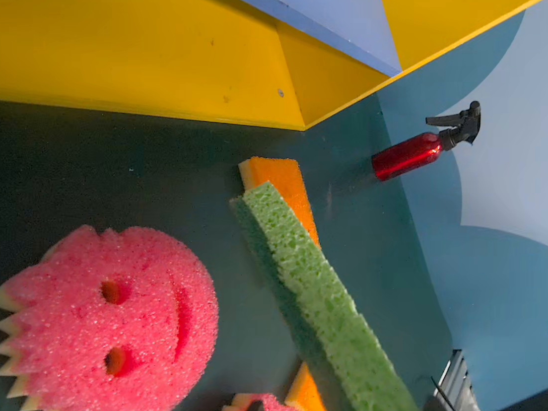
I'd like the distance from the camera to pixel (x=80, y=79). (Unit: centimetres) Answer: about 24.4 centimetres
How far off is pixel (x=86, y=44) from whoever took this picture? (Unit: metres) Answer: about 0.252 metres
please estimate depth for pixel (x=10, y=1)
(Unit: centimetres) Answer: about 22.9 centimetres
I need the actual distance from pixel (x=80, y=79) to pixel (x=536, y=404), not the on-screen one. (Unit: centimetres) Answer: about 28.6 centimetres
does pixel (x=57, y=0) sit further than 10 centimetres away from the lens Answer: yes
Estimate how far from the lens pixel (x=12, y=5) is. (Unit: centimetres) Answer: about 22.9 centimetres
